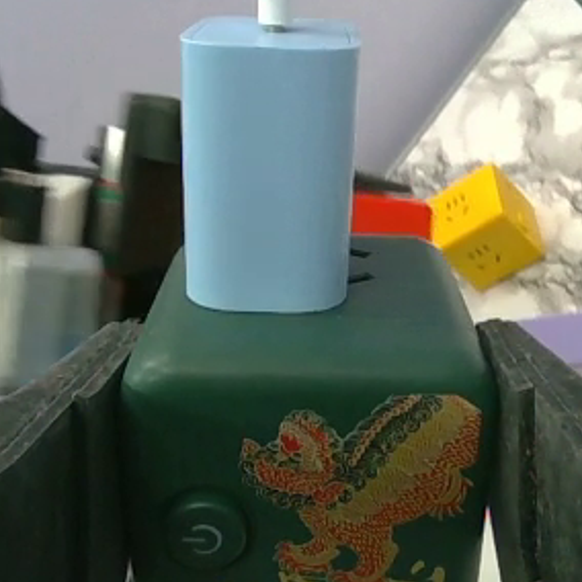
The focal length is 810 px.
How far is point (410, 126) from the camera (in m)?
0.855
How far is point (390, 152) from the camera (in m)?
0.849
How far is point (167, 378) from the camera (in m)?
0.112
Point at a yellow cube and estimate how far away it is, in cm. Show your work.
Position in the image: (482, 220)
Edges: (457, 181), (512, 273)
Size in pixels = sqrt((512 - 457)^2 + (273 - 181)^2) = 107 px
Physical size ≈ 7.8 cm
Distance from the camera = focal length * physical size / size in pixels = 810 * 7.8 / 107 = 59.0 cm
